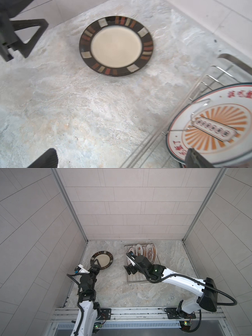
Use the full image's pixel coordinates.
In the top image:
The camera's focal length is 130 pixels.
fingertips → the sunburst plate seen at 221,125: 207mm
